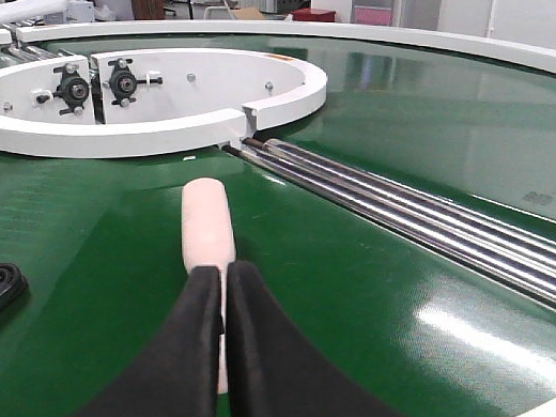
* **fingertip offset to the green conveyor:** 16 cm to the right; 17 cm down; 19 cm forward.
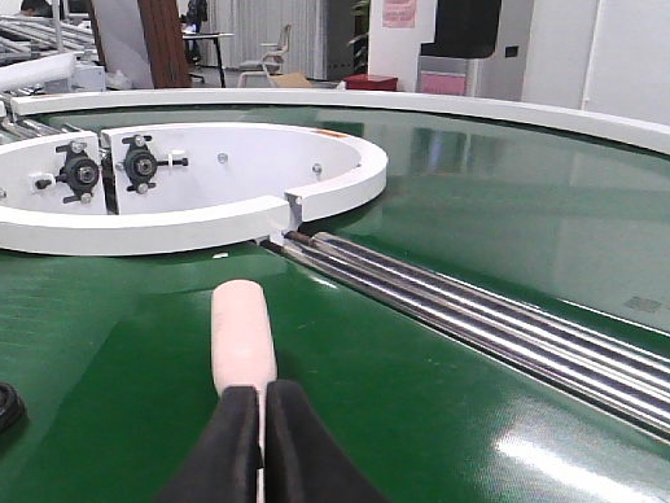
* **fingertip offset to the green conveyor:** 16 cm to the right; 17 cm down; 18 cm forward.
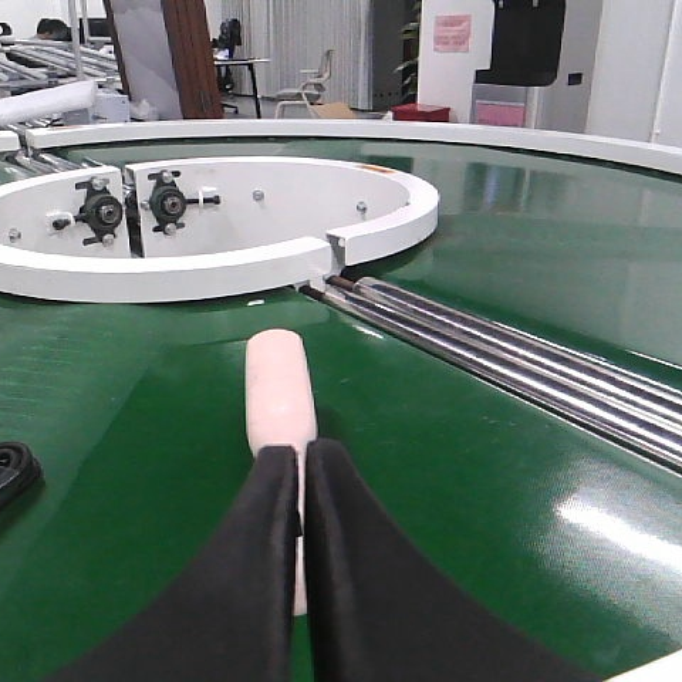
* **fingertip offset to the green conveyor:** 16 cm to the right; 17 cm down; 18 cm forward.
